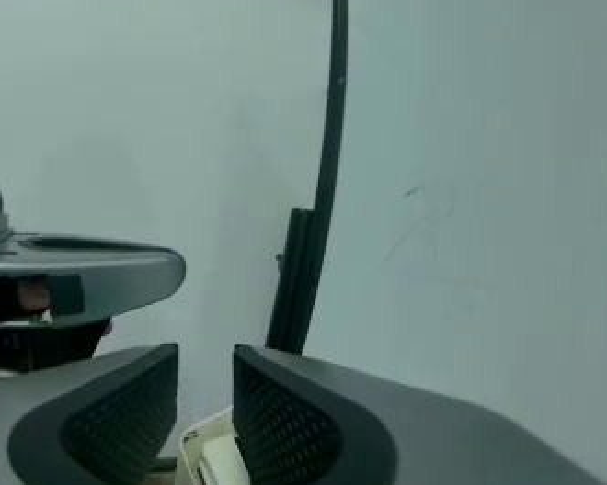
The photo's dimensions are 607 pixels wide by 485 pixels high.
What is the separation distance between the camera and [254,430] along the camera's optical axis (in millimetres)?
98

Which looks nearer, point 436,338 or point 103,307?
point 103,307

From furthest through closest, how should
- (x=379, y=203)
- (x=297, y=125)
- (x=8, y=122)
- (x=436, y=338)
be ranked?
1. (x=297, y=125)
2. (x=8, y=122)
3. (x=379, y=203)
4. (x=436, y=338)

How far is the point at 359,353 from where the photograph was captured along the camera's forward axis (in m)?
0.202

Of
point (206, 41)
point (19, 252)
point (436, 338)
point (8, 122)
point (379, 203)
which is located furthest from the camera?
point (206, 41)

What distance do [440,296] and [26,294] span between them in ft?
0.692

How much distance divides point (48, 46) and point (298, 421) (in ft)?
3.142

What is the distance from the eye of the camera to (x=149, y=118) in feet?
2.133

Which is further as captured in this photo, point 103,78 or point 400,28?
point 103,78

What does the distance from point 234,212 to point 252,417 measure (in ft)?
2.607

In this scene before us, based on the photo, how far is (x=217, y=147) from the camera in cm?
78.6

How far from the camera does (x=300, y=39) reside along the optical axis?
90.2 centimetres

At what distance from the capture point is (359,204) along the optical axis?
0.694 ft

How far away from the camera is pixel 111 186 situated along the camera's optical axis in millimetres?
621

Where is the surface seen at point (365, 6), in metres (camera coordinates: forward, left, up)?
(0.200, -0.067, 0.198)

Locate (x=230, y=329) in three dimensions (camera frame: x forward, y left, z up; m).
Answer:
(0.918, 0.236, -0.304)

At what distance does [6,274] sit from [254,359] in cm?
10.5

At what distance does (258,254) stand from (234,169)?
0.961 feet

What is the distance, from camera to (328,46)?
0.980 metres

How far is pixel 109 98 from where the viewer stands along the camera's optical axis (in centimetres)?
57.1

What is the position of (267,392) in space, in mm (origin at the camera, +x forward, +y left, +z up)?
(92, 10, -52)

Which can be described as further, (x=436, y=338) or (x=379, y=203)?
(x=379, y=203)

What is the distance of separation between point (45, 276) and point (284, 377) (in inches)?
4.08
